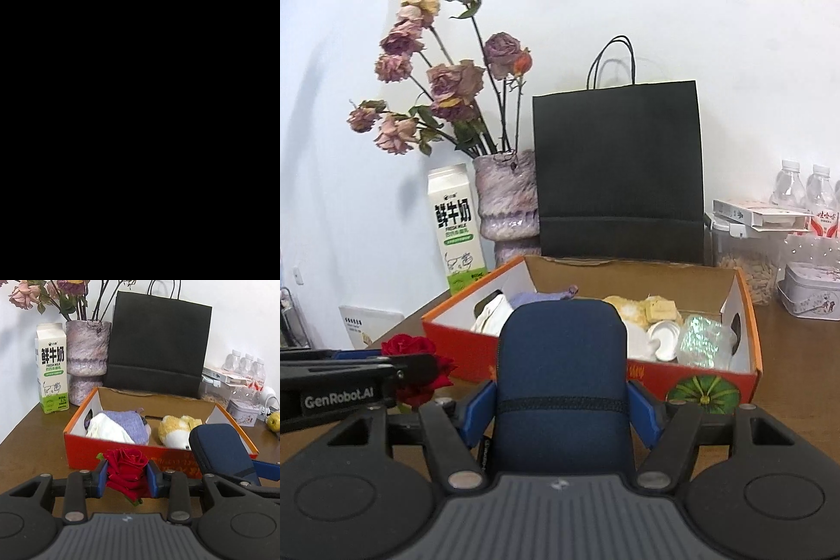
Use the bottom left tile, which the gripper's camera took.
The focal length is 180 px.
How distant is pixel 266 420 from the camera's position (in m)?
0.56

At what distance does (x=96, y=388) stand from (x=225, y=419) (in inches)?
12.61

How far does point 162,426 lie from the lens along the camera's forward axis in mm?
353

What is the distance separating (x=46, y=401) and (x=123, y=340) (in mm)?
248

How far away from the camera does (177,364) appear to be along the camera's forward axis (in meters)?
0.45

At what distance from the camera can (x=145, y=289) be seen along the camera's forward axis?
0.43m

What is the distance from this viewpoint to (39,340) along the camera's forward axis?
1.092ft

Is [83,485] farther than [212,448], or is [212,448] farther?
[212,448]

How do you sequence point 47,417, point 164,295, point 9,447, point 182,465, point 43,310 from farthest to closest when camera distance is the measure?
point 164,295
point 47,417
point 43,310
point 9,447
point 182,465

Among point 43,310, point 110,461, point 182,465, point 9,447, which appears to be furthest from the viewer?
point 43,310

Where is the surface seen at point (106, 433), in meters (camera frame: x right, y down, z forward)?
(-0.058, 0.023, 0.305)

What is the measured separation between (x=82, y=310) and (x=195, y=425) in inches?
14.42

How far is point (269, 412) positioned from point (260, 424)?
3.19 inches

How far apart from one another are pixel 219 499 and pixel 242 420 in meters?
0.52

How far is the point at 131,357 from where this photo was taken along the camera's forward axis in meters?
0.43

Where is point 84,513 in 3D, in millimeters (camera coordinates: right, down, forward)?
(-21, 36, 60)

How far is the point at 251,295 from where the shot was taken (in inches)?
16.93

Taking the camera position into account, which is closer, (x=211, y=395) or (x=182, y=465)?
(x=182, y=465)

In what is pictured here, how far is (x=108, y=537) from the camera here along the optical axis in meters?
0.05

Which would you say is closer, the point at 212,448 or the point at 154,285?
the point at 212,448

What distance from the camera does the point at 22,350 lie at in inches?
19.33

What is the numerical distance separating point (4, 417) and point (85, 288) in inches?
24.12

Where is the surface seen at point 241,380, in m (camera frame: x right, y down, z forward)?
(0.287, -0.110, 0.441)
